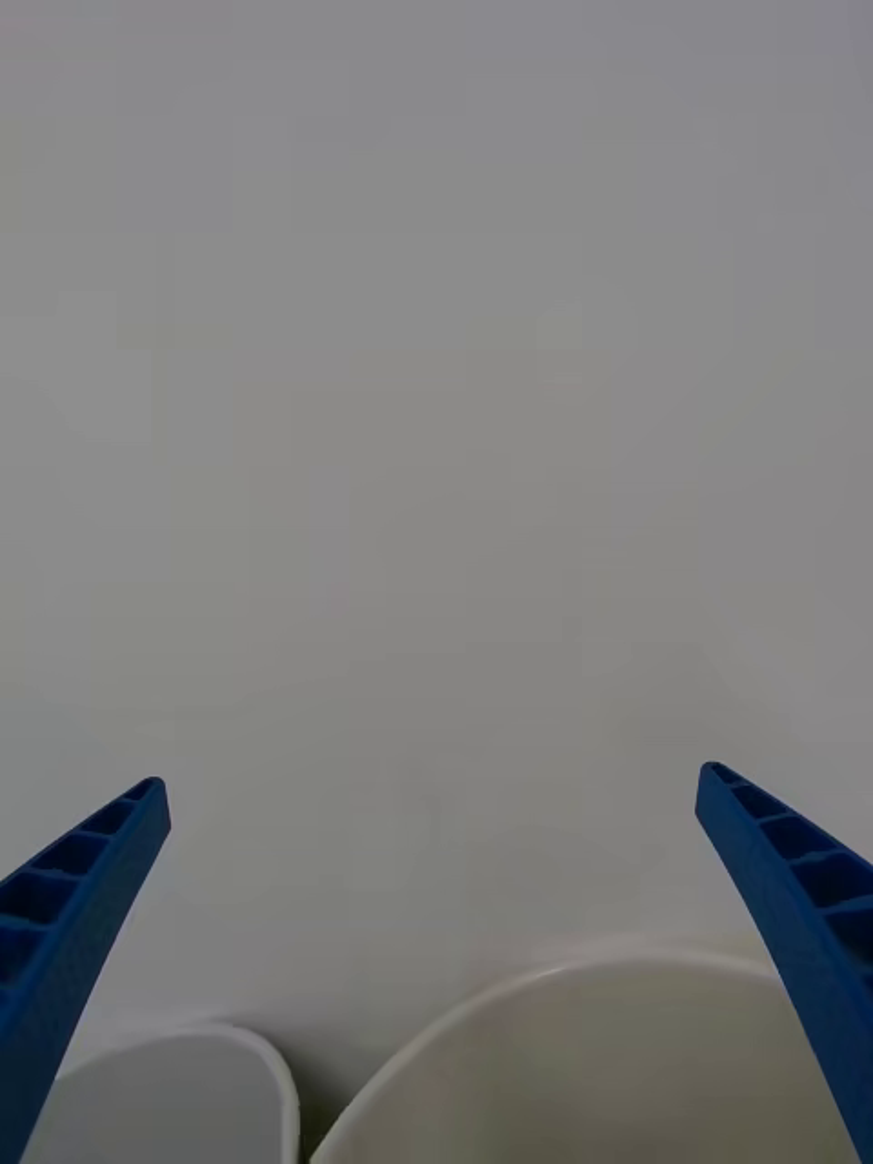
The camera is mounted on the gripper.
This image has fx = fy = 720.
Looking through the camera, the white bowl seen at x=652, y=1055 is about 0.28 m away.
